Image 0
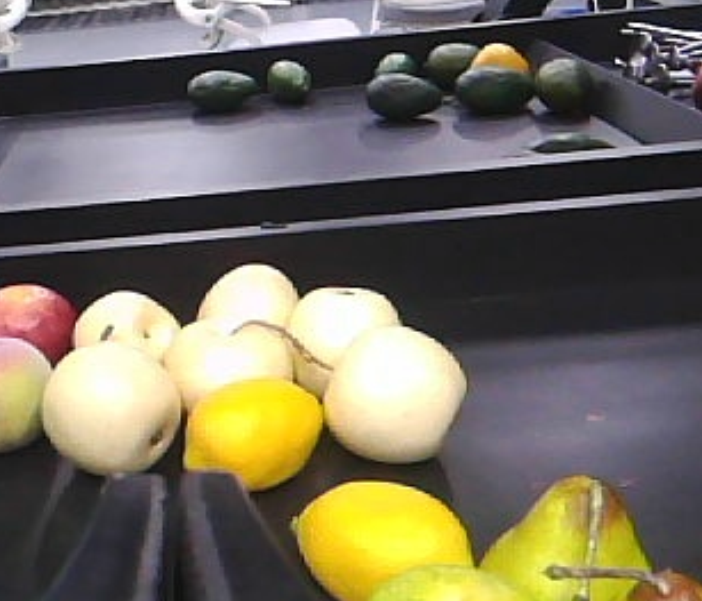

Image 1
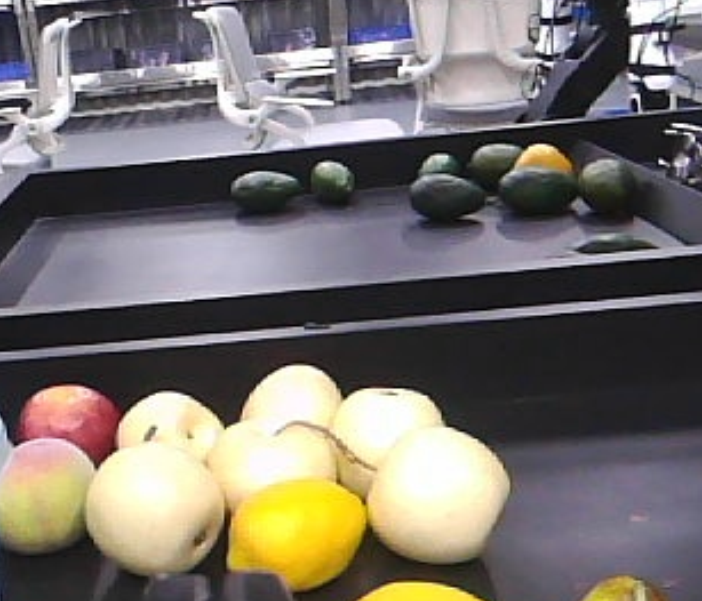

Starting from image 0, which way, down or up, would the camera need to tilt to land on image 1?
Up.

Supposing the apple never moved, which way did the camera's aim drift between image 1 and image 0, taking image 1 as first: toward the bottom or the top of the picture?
The bottom.

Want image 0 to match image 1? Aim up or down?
Up.

